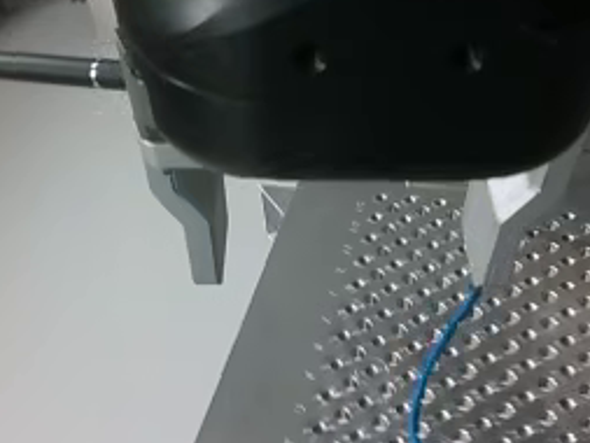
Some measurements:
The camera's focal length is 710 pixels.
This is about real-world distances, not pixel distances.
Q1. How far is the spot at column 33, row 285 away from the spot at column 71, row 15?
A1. Roughly 112.6 centimetres.

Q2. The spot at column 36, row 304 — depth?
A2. Roughly 142.8 centimetres.

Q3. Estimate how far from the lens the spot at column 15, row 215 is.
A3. Somewhere near 163.0 centimetres.

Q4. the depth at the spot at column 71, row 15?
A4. Maybe 225.6 centimetres.

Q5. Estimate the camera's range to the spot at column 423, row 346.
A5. The spot at column 423, row 346 sits about 39.7 centimetres away.

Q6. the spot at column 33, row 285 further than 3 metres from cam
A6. No

